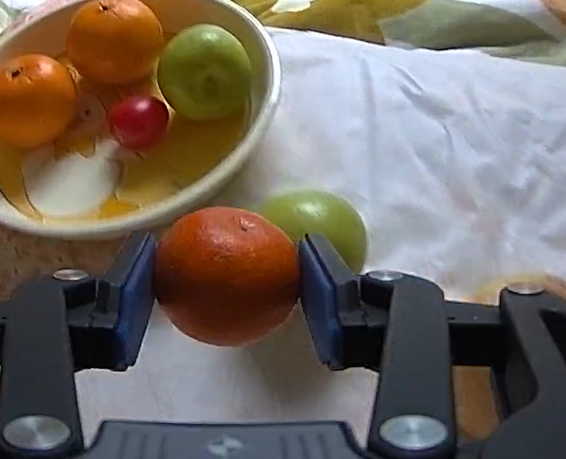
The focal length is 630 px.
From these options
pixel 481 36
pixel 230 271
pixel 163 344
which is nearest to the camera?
pixel 230 271

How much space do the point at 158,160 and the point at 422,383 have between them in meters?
0.29

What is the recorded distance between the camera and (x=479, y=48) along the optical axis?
25.85 inches

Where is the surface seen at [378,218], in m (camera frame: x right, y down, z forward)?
(0.049, -0.005, 0.328)

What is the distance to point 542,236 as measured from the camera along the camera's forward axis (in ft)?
1.02

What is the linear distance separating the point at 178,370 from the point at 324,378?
2.59 inches

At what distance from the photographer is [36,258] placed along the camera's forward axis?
0.33 metres

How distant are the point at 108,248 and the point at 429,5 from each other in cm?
51.0

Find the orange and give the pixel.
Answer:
[228,287]

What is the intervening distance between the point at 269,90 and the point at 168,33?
0.12 meters

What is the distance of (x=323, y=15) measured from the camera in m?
0.68

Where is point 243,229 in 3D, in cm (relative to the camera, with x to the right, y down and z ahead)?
(-0.8, 0.0, 13.4)

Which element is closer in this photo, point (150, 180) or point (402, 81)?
point (150, 180)

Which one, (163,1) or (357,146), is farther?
(163,1)

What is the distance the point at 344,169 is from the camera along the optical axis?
347mm

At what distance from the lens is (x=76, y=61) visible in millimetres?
366

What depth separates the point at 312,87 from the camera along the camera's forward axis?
0.38m

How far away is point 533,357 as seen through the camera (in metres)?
0.08
